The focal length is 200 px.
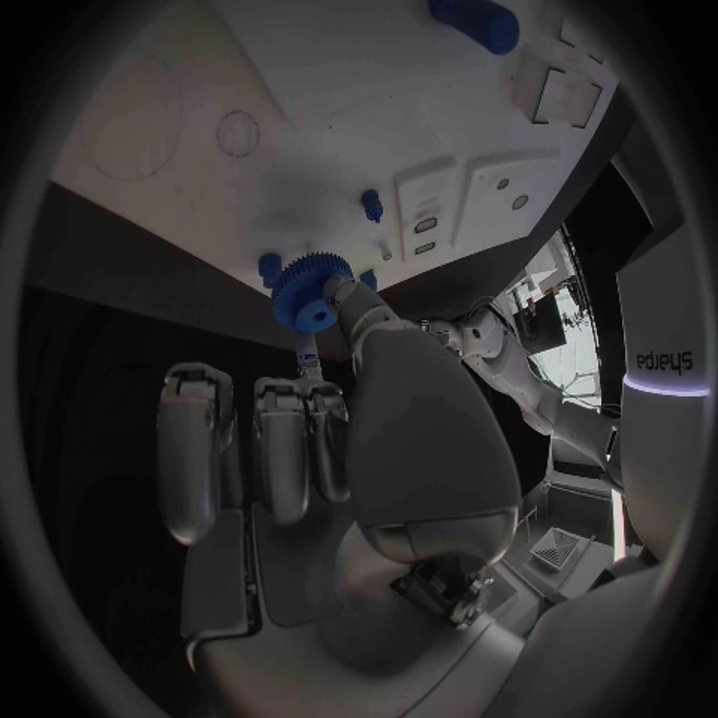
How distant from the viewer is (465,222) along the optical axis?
0.603ft

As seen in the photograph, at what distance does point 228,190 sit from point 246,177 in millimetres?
14

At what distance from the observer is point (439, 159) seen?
114 millimetres

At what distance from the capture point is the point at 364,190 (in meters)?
0.133

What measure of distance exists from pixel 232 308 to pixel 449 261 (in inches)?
11.92

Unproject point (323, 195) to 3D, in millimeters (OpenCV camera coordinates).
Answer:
(-22, -96, 127)

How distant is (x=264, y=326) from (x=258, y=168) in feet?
0.736

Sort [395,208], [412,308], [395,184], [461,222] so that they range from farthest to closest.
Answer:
1. [412,308]
2. [461,222]
3. [395,208]
4. [395,184]

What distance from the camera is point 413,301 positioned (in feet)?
1.284

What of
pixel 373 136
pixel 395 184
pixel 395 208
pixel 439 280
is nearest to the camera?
pixel 373 136

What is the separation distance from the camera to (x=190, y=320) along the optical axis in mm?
198

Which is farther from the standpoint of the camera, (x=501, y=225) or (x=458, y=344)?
(x=458, y=344)

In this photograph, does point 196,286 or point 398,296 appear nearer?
point 196,286

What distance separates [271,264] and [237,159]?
3.27 inches

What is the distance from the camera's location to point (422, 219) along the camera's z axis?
0.546 feet

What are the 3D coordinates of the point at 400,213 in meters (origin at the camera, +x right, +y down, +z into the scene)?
(0.040, -0.102, 0.156)

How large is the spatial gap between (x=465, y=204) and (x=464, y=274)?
0.202m

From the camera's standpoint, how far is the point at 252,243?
5.57 inches

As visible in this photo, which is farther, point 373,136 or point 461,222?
point 461,222

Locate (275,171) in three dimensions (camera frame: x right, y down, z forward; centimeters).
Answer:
(-4.9, -9.3, 9.8)

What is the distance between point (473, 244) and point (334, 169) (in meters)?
0.218

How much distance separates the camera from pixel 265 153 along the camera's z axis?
3.36 inches

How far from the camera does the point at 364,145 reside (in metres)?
0.099
